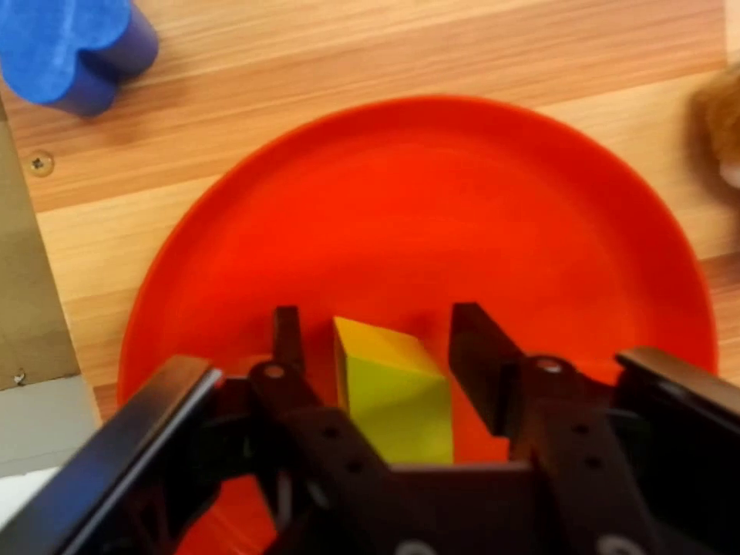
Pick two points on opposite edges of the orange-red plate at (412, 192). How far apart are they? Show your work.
Actual size ≈ 15.3 cm
Opposite edges: (152, 265), (677, 226)
Apparent size = √((677 - 152)² + (265 - 226)²) = 526 px
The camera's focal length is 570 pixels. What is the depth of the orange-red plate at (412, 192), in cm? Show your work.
Distance = focal length × actual size / apparent size = 570 × 15.3 / 526 = 16.6 cm
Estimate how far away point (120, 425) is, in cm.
10.3
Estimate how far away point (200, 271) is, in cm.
18.0
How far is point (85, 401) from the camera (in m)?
0.26
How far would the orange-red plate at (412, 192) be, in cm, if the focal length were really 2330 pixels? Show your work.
Distance = focal length × actual size / apparent size = 2330 × 15.3 / 526 = 67.8 cm
